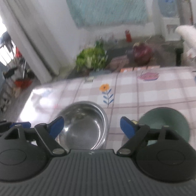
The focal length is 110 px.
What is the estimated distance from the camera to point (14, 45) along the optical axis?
2082 mm

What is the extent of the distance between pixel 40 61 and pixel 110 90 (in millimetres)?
1523

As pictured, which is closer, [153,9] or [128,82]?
[128,82]

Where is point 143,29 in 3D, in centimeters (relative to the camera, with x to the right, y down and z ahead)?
(74.7, -108.5, 149.3)

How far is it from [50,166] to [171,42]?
1802mm

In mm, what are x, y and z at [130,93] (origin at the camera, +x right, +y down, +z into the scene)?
(98, -12, 335)

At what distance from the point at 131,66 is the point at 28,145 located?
1.715ft

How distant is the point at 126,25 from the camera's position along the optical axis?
5.045ft

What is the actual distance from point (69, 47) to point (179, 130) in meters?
1.864

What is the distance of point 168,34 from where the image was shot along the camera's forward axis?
1227 mm

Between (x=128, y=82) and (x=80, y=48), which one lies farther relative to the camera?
(x=80, y=48)

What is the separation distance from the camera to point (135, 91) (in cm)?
33.4

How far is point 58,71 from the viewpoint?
1724 millimetres

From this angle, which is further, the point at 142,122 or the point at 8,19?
the point at 8,19

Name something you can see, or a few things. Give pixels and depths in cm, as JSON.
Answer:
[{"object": "green bowl", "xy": [165, 120], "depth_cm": 20.4}, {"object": "steel bowl", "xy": [84, 120], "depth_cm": 31.1}]

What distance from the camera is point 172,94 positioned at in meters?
0.277

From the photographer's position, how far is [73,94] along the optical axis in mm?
427

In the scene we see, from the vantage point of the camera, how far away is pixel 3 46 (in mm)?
1859
